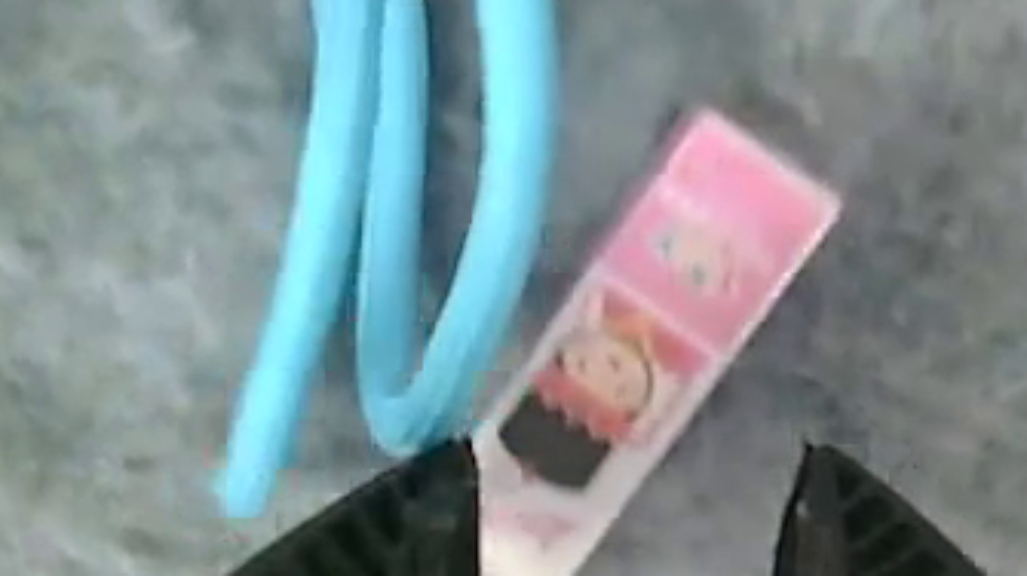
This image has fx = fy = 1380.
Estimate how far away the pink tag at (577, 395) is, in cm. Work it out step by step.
Real size ≈ 1.5 cm
Endpoints: (528, 361), (664, 455)
Size in pixels = sqrt((664 - 528)^2 + (455 - 361)^2) = 165 px
Distance = focal length * real size / size in pixels = 1380 * 1.5 / 165 = 12.5 cm
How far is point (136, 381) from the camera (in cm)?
14.3
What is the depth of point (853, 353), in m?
0.142
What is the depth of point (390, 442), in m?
0.130
